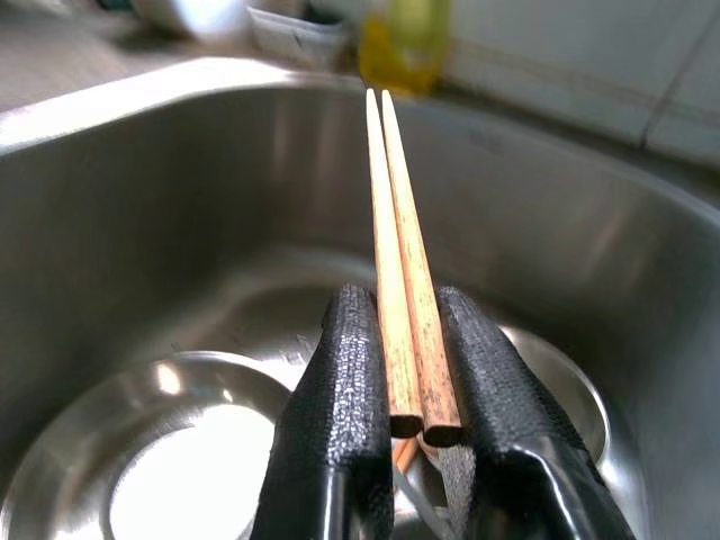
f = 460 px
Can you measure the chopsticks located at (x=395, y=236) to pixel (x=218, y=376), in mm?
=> About 282 millimeters apart.
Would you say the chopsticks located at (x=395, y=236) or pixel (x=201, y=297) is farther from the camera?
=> The more distant is pixel (x=201, y=297).
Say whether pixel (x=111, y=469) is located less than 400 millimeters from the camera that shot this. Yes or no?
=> yes
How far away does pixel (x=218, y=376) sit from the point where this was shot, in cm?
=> It's 35.3 centimeters away.
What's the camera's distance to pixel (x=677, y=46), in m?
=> Its depth is about 0.349 meters.
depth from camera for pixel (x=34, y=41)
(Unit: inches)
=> 14.1 inches or so.
